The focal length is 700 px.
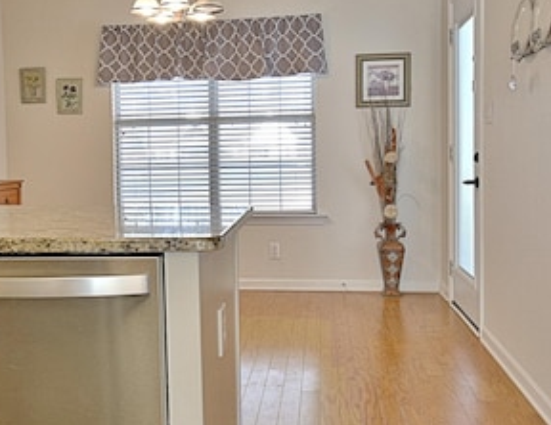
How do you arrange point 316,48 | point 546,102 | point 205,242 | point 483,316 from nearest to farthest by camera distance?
point 205,242 → point 546,102 → point 483,316 → point 316,48

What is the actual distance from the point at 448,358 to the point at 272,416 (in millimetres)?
1190

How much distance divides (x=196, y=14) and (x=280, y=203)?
1.98 metres

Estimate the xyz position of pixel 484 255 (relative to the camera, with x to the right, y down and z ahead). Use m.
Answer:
(1.10, 0.22, 3.95)

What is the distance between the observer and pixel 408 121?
17.3ft

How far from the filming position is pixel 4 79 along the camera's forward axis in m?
5.39

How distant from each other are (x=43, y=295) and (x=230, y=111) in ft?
13.3

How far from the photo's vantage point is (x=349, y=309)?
482 cm

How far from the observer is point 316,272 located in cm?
544

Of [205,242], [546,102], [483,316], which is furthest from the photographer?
[483,316]

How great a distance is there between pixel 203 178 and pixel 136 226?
152 inches

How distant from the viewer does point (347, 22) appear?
5.23 meters

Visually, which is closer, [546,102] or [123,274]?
[123,274]

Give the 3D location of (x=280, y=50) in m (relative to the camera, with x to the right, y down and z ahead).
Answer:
(0.02, -1.20, 5.21)

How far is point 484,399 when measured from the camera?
124 inches

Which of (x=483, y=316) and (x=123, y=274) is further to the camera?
(x=483, y=316)

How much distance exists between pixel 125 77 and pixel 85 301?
4068mm

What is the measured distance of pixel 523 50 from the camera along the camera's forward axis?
3.11m

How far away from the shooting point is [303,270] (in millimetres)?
5440

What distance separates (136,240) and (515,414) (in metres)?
2.13

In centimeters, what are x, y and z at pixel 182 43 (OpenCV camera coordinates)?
(-71, -128, 523)

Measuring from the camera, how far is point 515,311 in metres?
3.41

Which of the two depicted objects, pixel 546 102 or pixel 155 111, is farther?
pixel 155 111
